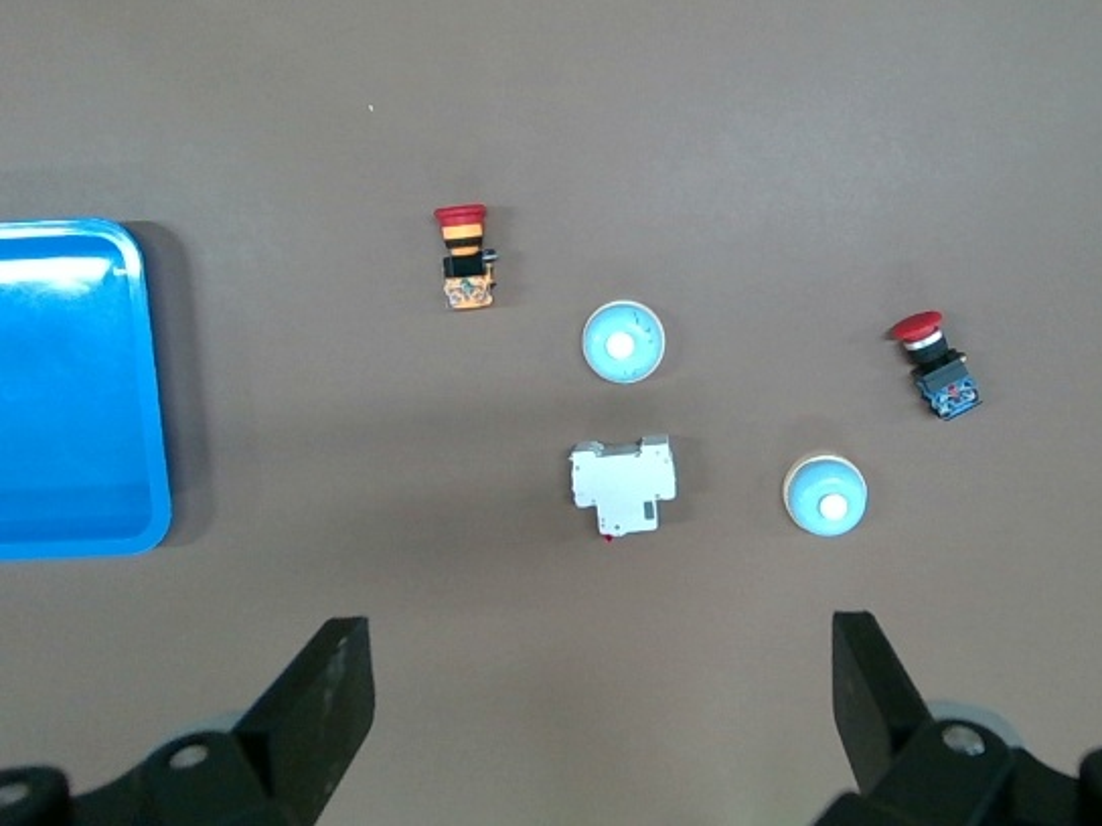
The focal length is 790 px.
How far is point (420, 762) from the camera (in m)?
0.658
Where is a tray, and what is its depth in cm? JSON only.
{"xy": [84, 460], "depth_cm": 63.3}
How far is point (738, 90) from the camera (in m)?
0.594
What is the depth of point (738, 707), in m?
0.647
